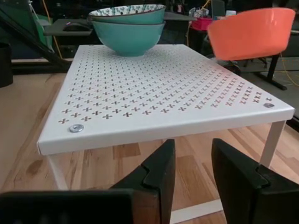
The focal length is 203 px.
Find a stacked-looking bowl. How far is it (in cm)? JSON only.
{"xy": [128, 28], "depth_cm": 28.3}
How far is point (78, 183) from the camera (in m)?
0.267
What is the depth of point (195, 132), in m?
0.165
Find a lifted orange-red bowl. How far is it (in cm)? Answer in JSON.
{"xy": [252, 32], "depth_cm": 25.3}
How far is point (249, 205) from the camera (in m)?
0.063
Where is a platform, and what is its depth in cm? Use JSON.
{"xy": [160, 90], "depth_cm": 21.5}
